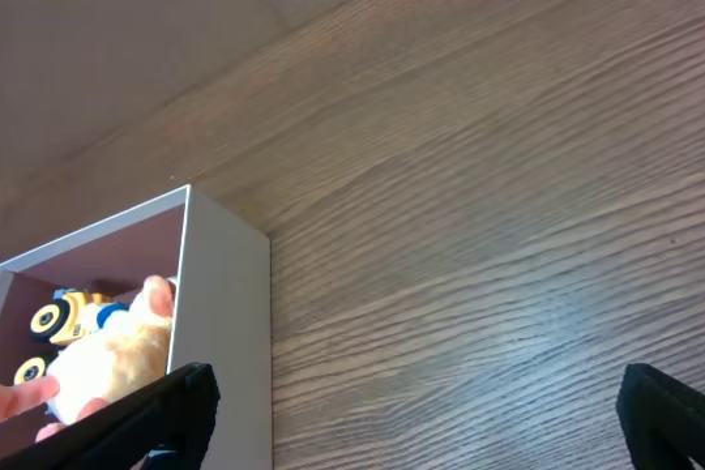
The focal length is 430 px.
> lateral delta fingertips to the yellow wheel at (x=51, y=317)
Left by 28.5 centimetres
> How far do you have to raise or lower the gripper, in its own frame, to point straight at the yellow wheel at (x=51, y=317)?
Down by 12.7 centimetres
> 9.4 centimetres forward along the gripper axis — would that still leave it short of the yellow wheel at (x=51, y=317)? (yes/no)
Yes
